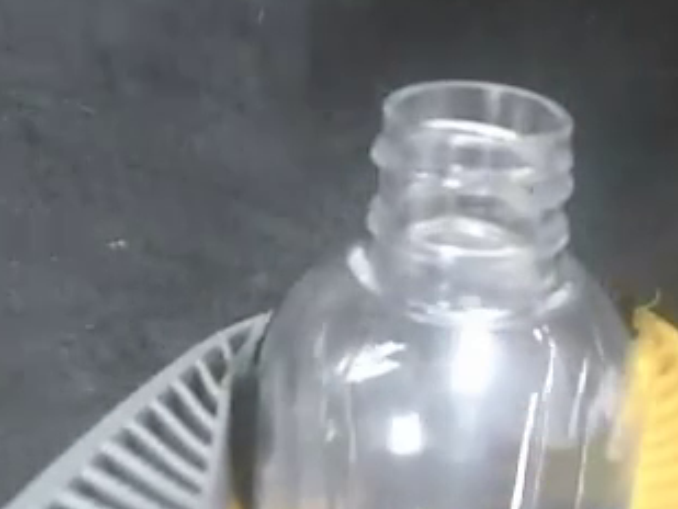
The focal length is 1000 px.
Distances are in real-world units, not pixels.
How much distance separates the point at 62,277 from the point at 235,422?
6.4 cm

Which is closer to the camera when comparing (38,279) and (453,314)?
(453,314)

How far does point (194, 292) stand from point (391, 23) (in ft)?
0.18

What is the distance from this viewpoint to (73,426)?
182mm

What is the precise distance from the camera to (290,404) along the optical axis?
111 mm

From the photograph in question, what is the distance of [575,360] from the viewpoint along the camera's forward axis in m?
0.11

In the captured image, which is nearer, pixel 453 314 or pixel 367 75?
pixel 453 314

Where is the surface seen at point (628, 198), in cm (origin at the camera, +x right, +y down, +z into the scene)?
(4.6, -0.9, 15.6)

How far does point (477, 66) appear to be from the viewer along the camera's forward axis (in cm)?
14.6

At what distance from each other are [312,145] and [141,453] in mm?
62

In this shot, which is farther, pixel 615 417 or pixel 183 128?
pixel 183 128

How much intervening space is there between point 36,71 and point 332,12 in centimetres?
4.4

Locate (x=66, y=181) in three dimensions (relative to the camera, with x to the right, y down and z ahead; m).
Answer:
(-0.042, -0.011, 0.158)

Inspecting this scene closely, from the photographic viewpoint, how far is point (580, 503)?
0.10 m

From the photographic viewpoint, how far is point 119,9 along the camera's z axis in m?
0.14

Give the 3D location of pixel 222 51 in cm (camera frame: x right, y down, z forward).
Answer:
(-1.7, -3.0, 14.6)

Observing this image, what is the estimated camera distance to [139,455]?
10.5 cm

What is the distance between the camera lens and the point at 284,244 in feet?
0.53

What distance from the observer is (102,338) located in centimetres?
17.2

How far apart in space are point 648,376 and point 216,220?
0.07 metres

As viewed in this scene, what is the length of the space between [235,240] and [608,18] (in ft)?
0.22
